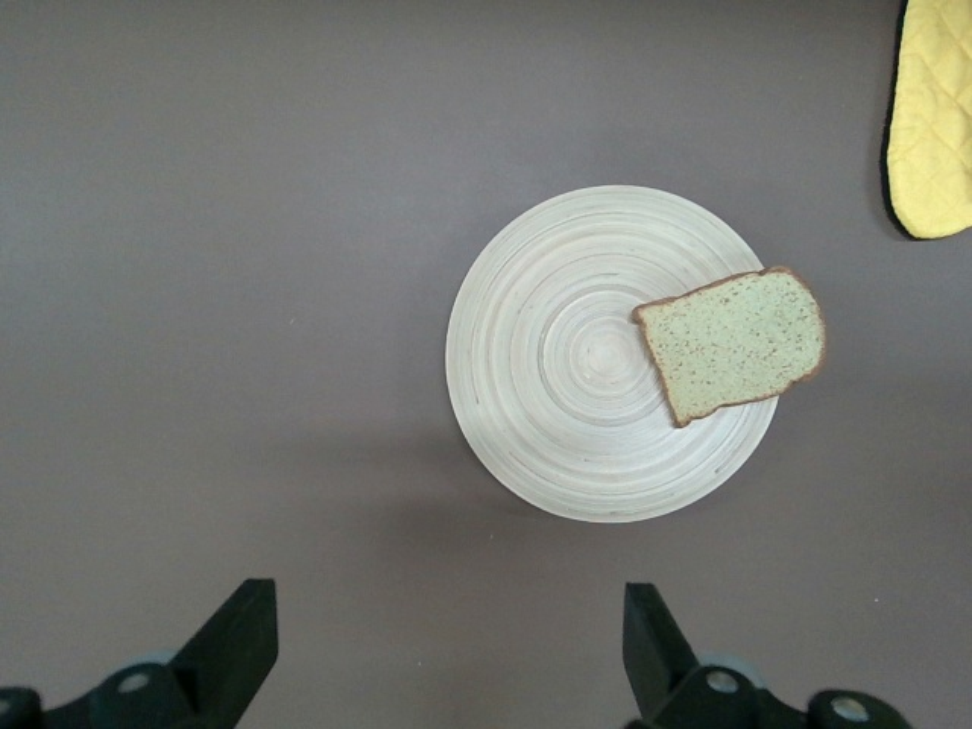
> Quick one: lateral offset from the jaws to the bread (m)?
0.218 to the right
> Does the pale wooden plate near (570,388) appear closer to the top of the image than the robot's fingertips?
yes
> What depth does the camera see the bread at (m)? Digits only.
0.505
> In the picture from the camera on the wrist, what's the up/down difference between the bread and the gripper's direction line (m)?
0.055 up
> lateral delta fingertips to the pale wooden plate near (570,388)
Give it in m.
0.083 to the right
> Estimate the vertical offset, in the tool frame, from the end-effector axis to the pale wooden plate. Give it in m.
0.013 up
